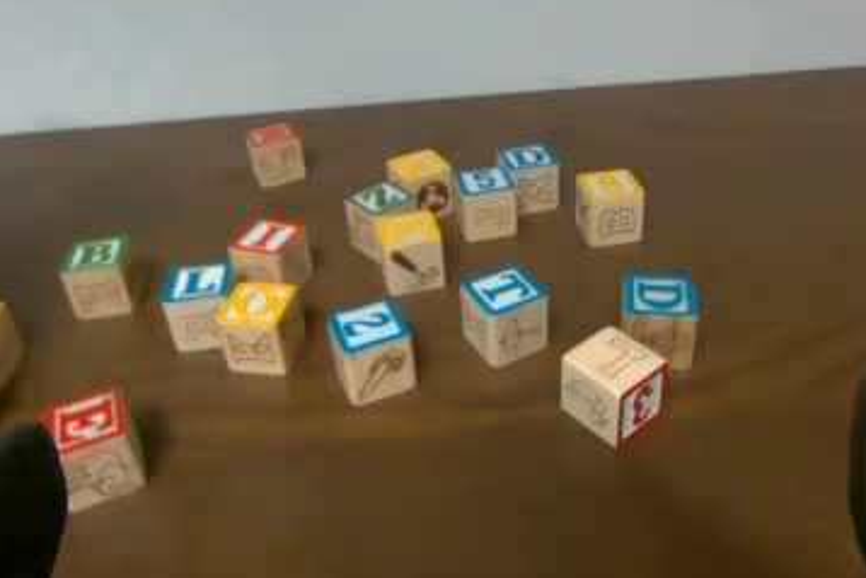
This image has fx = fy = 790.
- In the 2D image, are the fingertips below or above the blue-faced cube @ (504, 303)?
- The fingertips appear below the blue-faced cube @ (504, 303) in the 2D image.
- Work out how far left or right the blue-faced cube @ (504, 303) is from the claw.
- Probably 0.8 inches to the right.
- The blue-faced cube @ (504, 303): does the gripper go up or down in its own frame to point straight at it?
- Shift down.
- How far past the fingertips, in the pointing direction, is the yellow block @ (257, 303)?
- 9.1 inches.
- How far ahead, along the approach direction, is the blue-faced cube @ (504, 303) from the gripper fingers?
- It's 8.9 inches.
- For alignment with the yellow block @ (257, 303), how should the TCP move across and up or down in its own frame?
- It's 3.5 inches to the left and 4.4 inches down.
